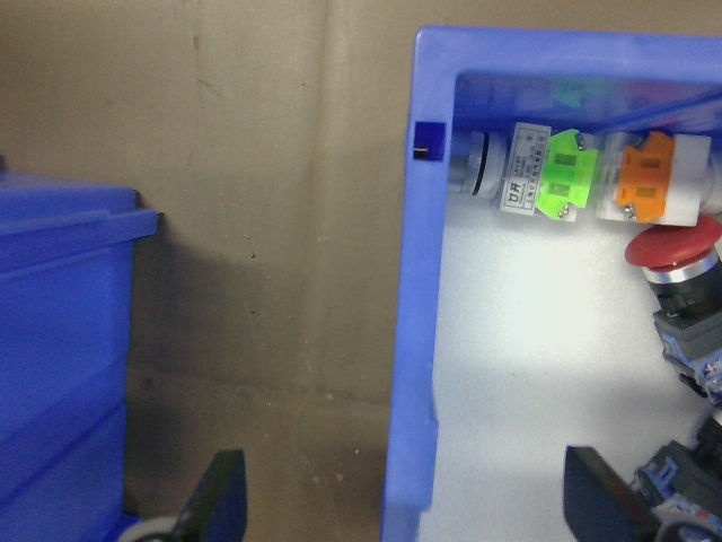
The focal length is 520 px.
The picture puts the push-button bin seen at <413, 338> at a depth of 156 millimeters.
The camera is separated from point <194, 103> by 276 millimeters.
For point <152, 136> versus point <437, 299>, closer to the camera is point <437, 299>.
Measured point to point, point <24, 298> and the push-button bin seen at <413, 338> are 153 millimeters apart.
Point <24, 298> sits 200 millimeters from the camera.
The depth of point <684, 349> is 230 millimeters.
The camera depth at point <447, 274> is 262 millimeters.
